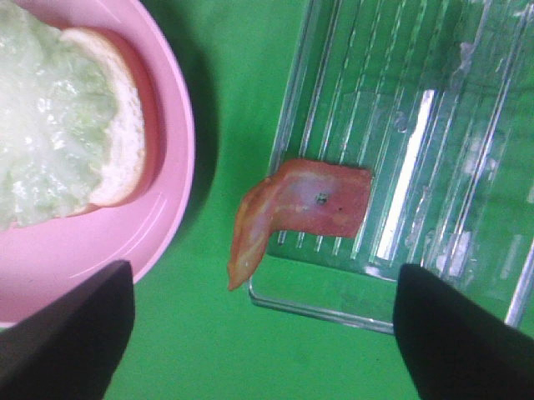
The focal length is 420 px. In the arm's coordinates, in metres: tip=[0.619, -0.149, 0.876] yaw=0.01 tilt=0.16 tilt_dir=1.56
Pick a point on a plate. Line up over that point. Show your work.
Plate: pixel (47, 257)
Going straight down, the gripper lands at: (264, 230)
Error right in the image ≈ -0.124 m
Error up in the image ≈ -0.039 m
Image right, in the arm's axes = (cos(yaw), sin(yaw)) = (cos(0.01), sin(0.01)) = (1.000, 0.010)
Image up, in the arm's axes = (-sin(yaw), cos(yaw)) = (-0.010, 1.000)
Move = error right × image right + error up × image up = -0.124 × (1.000, 0.010) + (-0.039) × (-0.010, 1.000) = (-0.124, -0.040) m
Goal = tip + move = (0.619, -0.149) + (-0.124, -0.040) = (0.495, -0.189) m
Length of the move = √((-0.124)² + (-0.040)²) = 0.130 m
Already lined up (within 0.02 m)? 0.130 ≥ 0.02, so no
